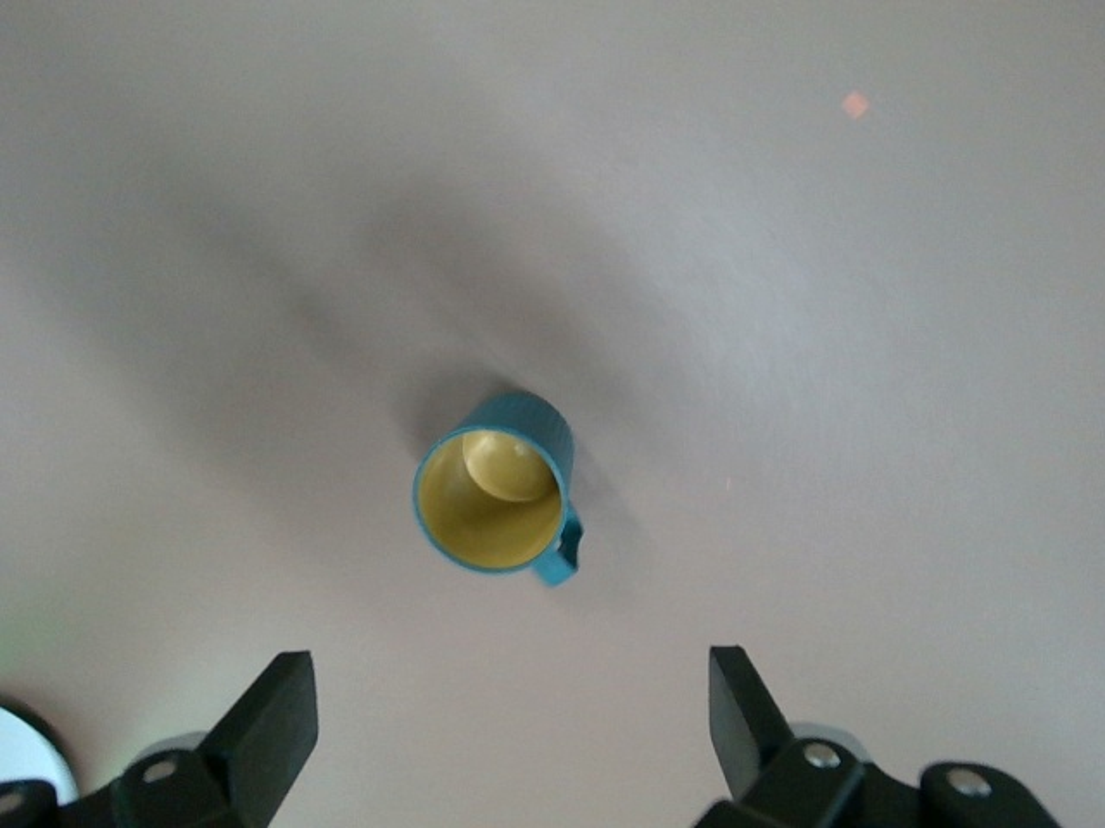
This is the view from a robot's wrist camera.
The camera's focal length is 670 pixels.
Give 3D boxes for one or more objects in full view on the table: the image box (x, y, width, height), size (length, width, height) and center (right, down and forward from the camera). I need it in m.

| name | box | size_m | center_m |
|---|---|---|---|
| blue mug | [413, 392, 171, 194] | [0.092, 0.088, 0.088] | [-0.029, 0.038, 0.394] |

